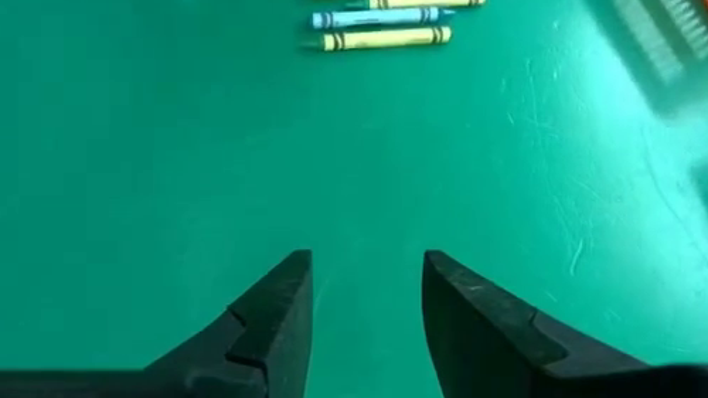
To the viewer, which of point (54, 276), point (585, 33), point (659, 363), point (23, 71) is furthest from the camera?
point (585, 33)

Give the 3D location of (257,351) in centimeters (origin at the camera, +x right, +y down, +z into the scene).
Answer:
(-1.3, 2.1, 6.2)

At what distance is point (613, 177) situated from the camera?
0.282m

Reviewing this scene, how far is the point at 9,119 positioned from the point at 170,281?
0.361 feet

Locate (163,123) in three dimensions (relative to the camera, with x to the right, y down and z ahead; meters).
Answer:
(-0.096, -0.038, 0.228)

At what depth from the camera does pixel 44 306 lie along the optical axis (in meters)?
0.194

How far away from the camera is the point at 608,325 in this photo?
25.5cm

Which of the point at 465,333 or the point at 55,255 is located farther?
the point at 55,255

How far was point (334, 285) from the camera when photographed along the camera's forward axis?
226 mm

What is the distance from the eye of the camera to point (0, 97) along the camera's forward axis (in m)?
0.212

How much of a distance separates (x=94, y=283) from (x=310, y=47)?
0.165 metres

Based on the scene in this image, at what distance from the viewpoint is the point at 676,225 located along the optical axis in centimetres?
28.3

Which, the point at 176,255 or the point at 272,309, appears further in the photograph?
the point at 176,255

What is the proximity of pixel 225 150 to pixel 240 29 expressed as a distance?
2.86 inches

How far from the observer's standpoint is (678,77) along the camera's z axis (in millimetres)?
317

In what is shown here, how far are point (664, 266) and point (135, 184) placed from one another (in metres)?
0.294

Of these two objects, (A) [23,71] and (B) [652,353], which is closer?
(A) [23,71]

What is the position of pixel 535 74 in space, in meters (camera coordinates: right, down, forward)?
(0.112, -0.077, 0.290)

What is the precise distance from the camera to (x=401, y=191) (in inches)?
9.76

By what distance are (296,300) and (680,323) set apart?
27.4cm

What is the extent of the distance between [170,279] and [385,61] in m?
0.166

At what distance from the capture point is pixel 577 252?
0.263m

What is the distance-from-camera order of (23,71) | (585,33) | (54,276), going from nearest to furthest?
(54,276) → (23,71) → (585,33)
